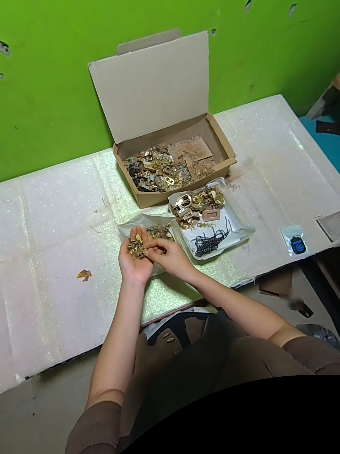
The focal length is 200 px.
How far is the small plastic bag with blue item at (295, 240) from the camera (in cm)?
62.5
